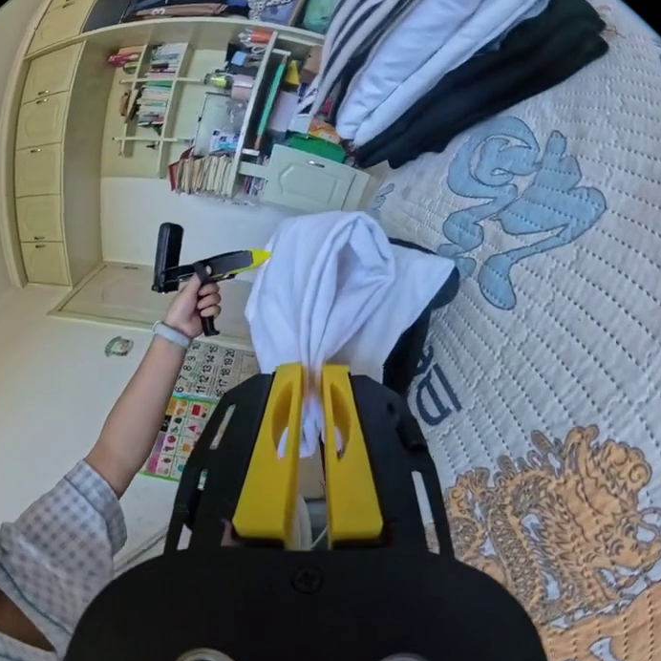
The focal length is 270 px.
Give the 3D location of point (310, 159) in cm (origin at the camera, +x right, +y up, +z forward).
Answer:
(-10.4, 104.7, 148.0)

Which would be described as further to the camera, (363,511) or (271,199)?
(271,199)

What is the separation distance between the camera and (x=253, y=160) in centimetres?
146.3

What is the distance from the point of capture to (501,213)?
0.759 ft

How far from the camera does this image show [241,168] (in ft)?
4.752

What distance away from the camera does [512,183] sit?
0.217 meters

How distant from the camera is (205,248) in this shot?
79.41 inches

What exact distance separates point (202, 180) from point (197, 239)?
0.641m

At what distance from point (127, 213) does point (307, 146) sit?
1484 mm

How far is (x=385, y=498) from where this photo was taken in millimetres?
60

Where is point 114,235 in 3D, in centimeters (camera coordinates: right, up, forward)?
(-179.3, 88.3, 177.8)

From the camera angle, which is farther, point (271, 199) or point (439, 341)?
point (271, 199)

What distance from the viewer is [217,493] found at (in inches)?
2.29

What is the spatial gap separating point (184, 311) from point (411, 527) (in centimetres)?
41.3

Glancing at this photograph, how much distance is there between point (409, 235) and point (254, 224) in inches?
73.07

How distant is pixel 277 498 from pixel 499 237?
11.24 inches

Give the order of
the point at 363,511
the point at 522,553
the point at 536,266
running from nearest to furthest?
the point at 363,511, the point at 522,553, the point at 536,266

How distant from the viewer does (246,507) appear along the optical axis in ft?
0.182

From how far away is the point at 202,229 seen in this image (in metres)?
1.913

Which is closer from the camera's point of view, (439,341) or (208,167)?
(439,341)

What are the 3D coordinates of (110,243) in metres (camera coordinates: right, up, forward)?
(-1.861, 0.835, 1.805)

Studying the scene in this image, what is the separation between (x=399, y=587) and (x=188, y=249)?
7.861ft

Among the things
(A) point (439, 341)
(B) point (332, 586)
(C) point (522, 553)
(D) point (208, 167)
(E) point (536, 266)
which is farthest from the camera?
(D) point (208, 167)
